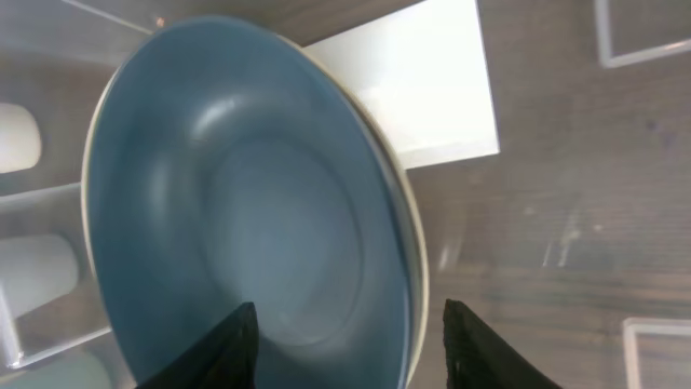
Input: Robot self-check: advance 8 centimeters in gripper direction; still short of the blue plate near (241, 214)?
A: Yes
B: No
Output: A
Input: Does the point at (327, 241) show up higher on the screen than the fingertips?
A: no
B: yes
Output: B
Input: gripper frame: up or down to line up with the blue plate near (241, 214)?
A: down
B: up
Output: A
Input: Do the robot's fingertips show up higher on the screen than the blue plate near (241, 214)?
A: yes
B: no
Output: B
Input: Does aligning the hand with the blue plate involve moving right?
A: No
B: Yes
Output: A
